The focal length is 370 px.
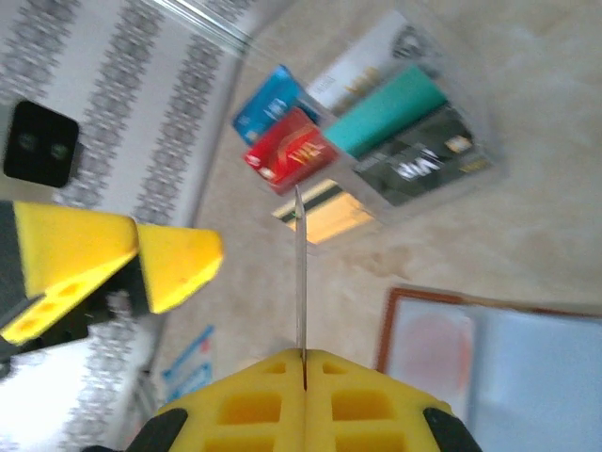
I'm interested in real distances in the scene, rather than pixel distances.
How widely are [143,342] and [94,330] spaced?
0.307 feet

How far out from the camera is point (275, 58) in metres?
0.638

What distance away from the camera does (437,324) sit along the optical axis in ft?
0.759

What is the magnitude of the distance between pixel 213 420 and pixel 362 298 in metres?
0.256

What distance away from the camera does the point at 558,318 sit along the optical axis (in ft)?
0.591

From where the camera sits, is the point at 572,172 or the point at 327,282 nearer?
the point at 572,172

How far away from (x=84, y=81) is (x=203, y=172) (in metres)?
0.271

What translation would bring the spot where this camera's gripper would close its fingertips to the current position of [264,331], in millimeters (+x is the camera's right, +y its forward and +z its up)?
(-41, 321, -79)

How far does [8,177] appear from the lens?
18.6cm

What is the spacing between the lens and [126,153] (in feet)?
2.343

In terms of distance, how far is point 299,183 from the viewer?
0.347 m

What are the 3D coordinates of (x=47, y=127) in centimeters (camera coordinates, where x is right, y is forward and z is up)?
(-13.9, 20.1, 5.6)

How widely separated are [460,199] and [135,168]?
0.647m

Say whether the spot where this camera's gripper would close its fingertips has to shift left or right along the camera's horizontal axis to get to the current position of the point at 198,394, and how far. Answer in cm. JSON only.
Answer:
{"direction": "left", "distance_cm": 2.0}

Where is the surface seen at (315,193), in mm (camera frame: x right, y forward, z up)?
(12, 318, 31)

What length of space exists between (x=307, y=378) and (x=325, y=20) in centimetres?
54.8

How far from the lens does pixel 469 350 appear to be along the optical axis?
211 mm

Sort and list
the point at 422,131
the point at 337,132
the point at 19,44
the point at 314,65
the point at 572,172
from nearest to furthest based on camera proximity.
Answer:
the point at 572,172
the point at 422,131
the point at 337,132
the point at 314,65
the point at 19,44

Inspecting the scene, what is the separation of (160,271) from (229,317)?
0.299 metres

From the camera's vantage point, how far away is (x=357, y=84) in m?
0.266

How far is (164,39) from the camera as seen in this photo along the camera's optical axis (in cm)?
74.3

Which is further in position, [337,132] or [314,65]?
[314,65]

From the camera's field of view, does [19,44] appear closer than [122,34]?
Yes

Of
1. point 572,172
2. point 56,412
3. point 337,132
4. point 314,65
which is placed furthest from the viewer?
point 56,412

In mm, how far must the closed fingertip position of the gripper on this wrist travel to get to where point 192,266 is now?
142

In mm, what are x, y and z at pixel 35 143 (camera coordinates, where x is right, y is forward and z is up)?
(-143, 196, 46)

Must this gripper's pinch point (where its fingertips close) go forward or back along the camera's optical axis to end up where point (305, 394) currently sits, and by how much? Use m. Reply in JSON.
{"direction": "back", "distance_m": 0.025}
